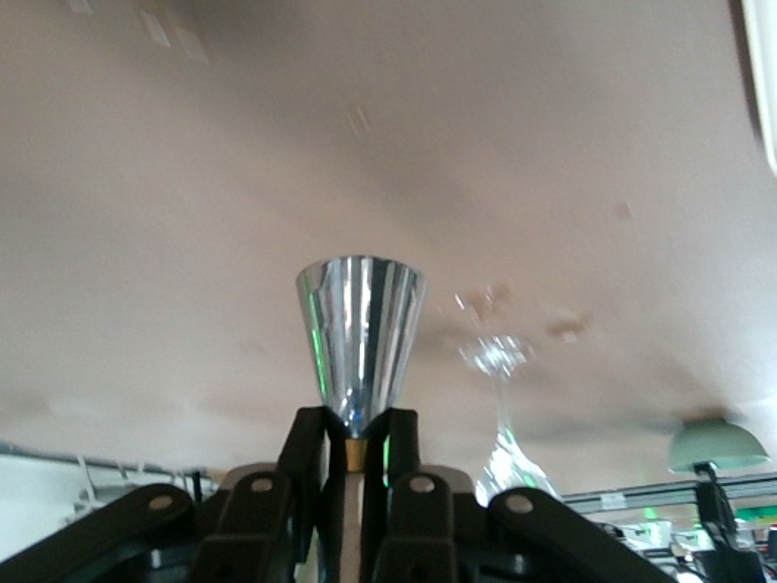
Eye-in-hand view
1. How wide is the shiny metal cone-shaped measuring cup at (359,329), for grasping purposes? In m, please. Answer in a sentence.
Width-wise, the shiny metal cone-shaped measuring cup at (359,329) comes in at 0.030 m.
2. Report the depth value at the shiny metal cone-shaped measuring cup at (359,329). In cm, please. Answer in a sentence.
In this image, the depth of the shiny metal cone-shaped measuring cup at (359,329) is roughly 15.4 cm.
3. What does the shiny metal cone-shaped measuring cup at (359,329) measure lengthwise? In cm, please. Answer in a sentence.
The estimate for the length of the shiny metal cone-shaped measuring cup at (359,329) is 4.2 cm.
